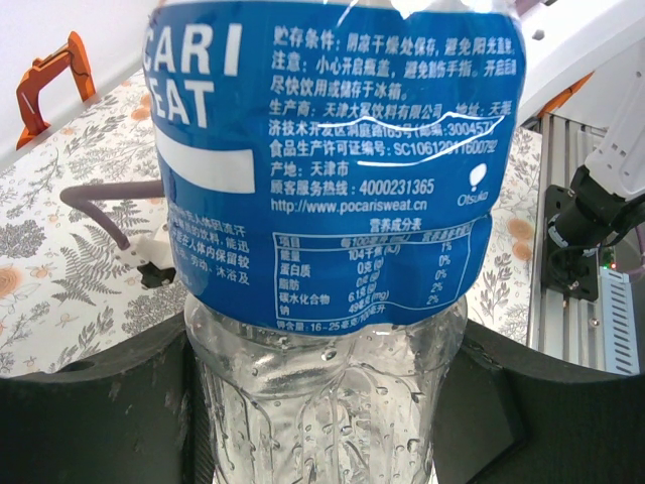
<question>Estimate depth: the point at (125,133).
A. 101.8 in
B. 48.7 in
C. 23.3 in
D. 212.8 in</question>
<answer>C.</answer>
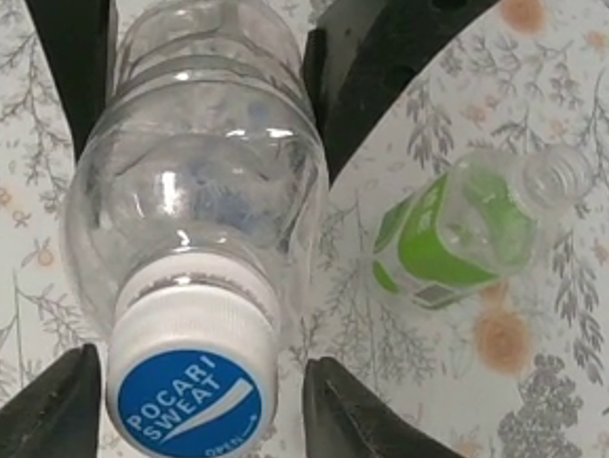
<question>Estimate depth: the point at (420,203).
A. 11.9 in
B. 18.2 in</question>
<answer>B.</answer>
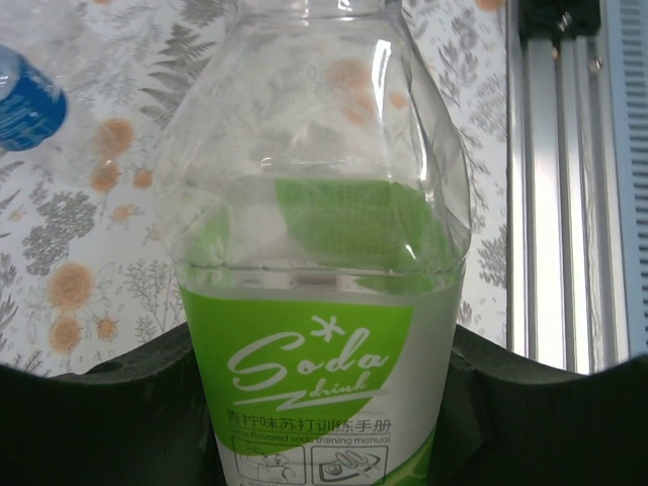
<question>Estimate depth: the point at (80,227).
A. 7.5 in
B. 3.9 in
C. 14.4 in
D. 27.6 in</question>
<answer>C.</answer>
